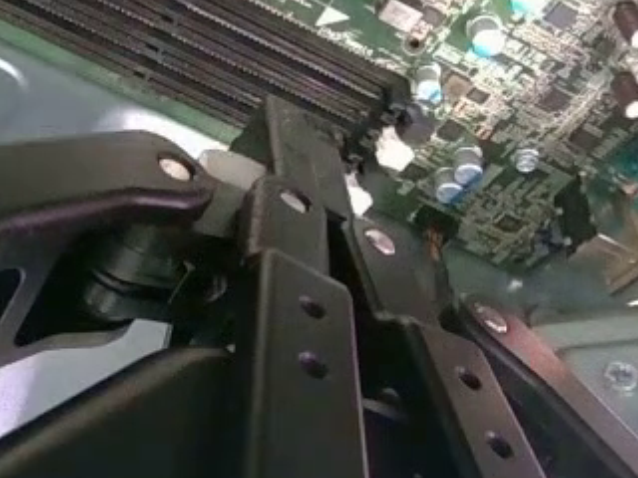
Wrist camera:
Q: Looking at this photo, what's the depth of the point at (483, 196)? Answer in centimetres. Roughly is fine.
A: 25 centimetres.
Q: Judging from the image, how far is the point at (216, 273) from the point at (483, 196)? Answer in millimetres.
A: I'd say 157 millimetres.
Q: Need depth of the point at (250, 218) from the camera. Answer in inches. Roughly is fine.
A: Roughly 4 inches from the viewpoint.
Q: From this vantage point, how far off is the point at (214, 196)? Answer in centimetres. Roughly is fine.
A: Maybe 12 centimetres.
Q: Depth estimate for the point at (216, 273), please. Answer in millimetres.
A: That's 112 millimetres.
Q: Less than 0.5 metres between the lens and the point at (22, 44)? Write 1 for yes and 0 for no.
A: 1
